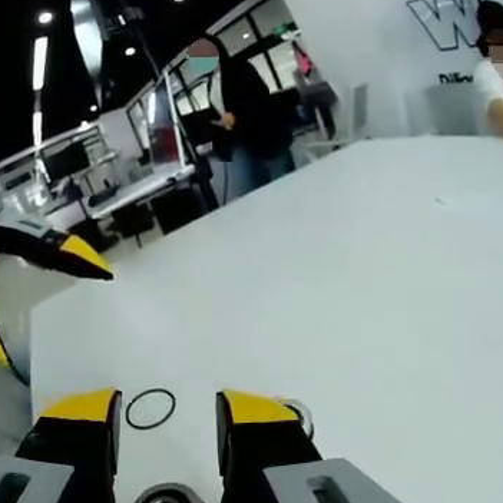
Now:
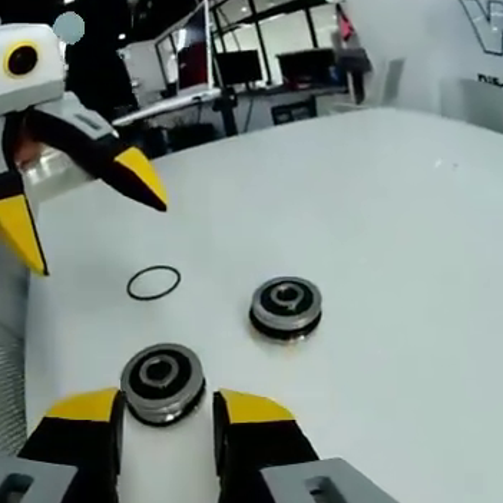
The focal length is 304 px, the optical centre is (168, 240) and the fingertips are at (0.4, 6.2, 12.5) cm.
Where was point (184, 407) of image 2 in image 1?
out of view
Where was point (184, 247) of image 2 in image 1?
[176, 343]
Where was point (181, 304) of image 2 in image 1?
[178, 428]
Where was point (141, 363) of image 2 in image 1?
out of view
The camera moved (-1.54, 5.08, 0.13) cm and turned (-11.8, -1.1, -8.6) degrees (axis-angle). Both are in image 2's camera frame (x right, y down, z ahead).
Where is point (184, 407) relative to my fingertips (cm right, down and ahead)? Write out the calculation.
In image 1: out of view, so can't triangulate
Depth ≈ 12.2 cm
Right of the camera ≈ 0.7 cm
Down from the camera ≈ 7.5 cm
Offset = (right, down, depth) - fingertips = (0.7, 7.5, 12.2) - (0.4, 6.2, 12.5) = (0.3, 1.3, -0.3) cm
If I closed now, would that point be between the fingertips? maybe
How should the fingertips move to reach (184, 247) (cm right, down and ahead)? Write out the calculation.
In image 1: (176, 343)
Lens distortion: too large to triangulate
Depth ≈ 27.6 cm
Right of the camera = (x - centre x) · depth / focal length = (184 - 168) · 27.6 / 304 = 1.5 cm
Down from the camera = (y - centre y) · depth / focal length = (247 - 240) · 27.6 / 304 = 0.6 cm
Offset = (right, down, depth) - fingertips = (1.5, 0.6, 27.6) - (0.4, 6.2, 12.5) = (1.1, -5.6, 15.1) cm
If I closed now, would that point be between the fingertips? no
